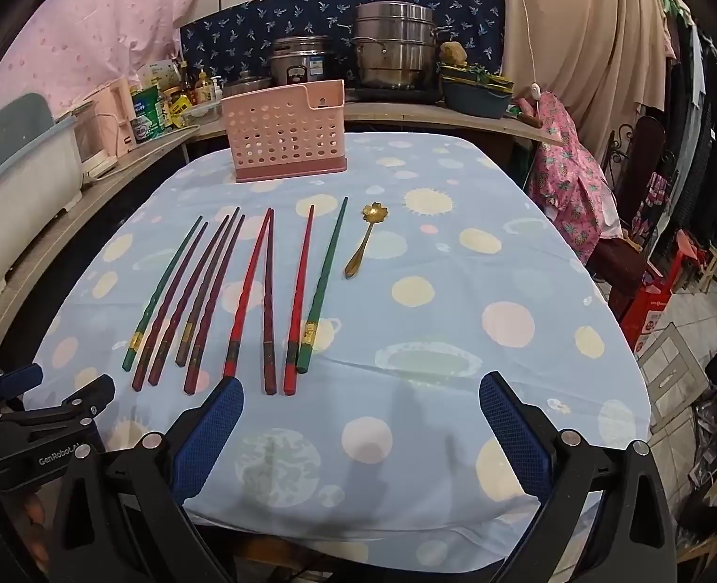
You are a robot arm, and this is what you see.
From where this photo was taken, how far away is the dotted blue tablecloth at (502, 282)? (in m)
approximately 0.241 m
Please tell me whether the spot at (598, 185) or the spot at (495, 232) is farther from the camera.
the spot at (598, 185)
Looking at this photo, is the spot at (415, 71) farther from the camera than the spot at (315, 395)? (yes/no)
yes
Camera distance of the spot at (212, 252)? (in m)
approximately 0.292 m
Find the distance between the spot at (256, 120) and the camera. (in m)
approximately 0.356 m
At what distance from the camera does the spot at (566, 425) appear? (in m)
approximately 0.144 m
